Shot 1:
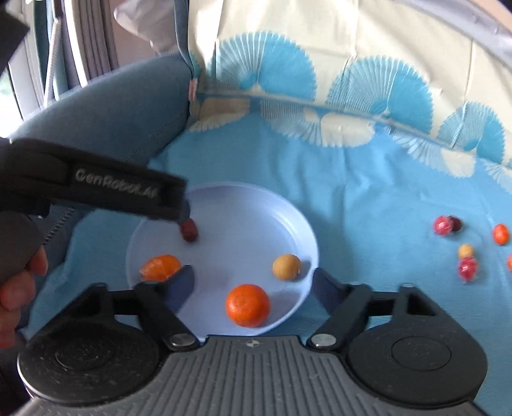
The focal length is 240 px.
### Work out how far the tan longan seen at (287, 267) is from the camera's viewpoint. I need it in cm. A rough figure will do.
22 centimetres

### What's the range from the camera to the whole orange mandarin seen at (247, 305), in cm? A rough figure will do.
19 centimetres

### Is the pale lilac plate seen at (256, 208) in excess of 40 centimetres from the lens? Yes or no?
no

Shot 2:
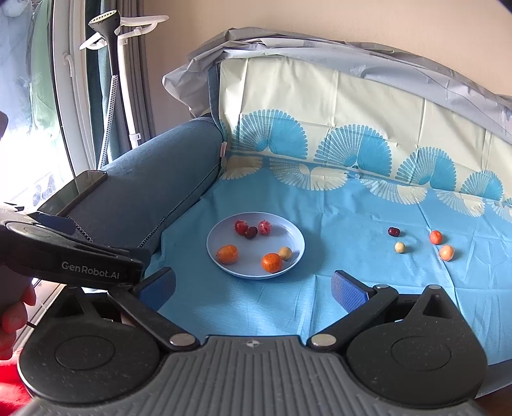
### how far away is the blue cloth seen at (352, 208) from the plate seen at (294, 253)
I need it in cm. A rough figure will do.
26 centimetres

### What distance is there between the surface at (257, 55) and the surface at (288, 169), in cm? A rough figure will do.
41 centimetres

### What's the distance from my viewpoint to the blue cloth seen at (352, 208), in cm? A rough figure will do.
62 centimetres

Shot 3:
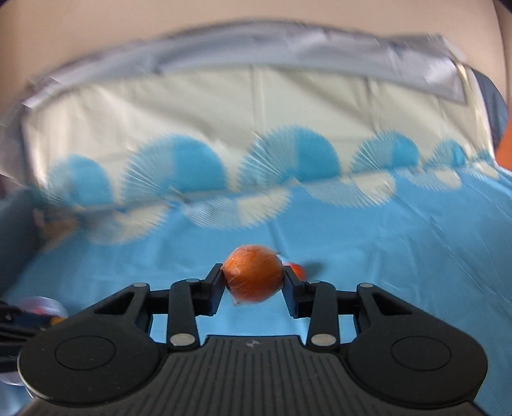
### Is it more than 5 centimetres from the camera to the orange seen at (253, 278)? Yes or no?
yes

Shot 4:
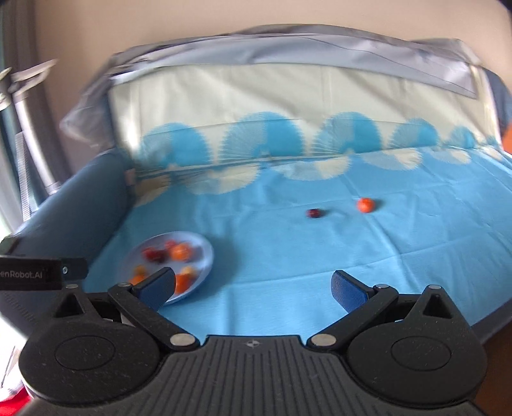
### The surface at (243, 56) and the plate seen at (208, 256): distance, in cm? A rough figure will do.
59 centimetres

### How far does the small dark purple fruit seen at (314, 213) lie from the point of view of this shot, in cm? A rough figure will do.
53 centimetres

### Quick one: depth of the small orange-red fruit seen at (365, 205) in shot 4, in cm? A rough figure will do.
52 centimetres

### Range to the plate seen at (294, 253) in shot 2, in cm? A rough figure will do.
48 centimetres

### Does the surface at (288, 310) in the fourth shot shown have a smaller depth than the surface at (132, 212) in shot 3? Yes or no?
yes

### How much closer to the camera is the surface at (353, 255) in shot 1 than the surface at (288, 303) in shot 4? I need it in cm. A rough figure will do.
10 centimetres

